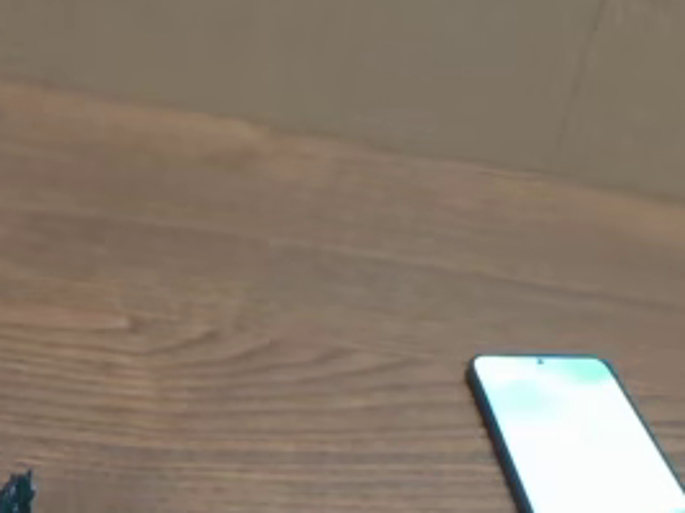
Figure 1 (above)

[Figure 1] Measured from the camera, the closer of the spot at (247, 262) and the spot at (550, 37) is the spot at (247, 262).
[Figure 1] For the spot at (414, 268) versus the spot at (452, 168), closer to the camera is the spot at (414, 268).
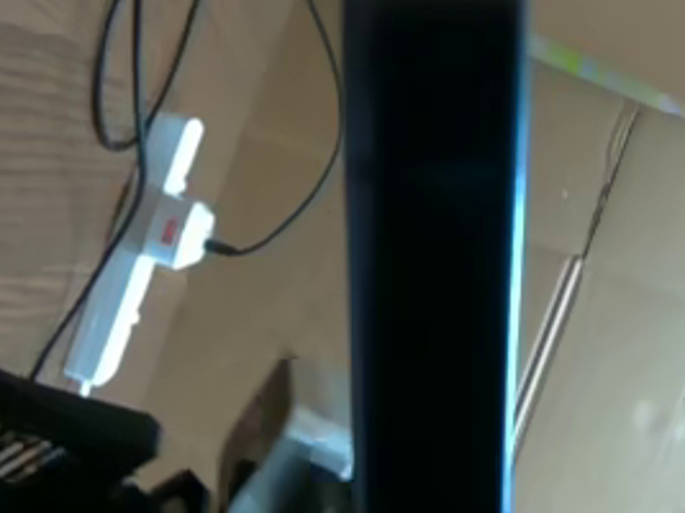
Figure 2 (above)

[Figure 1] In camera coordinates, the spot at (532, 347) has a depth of 43 centimetres.
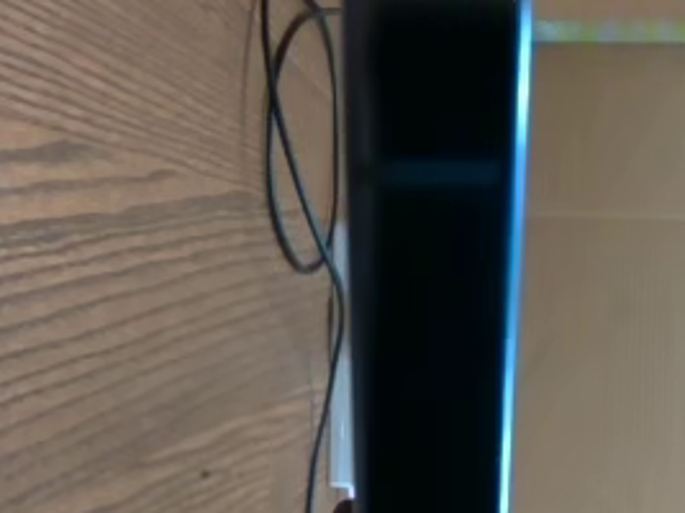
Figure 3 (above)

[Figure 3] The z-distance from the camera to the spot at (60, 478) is 29 centimetres.
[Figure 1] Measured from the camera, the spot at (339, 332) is 41 centimetres away.
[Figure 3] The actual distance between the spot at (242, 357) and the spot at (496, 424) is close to 41 centimetres.
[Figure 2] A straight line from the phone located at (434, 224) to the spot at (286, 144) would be 98 centimetres long.
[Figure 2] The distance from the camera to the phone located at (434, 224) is 5 centimetres.
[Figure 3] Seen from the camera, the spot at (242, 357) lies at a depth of 46 centimetres.
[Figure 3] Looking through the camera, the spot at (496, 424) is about 6 centimetres away.
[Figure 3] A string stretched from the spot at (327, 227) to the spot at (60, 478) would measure 34 centimetres.
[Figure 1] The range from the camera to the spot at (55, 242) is 45 centimetres.
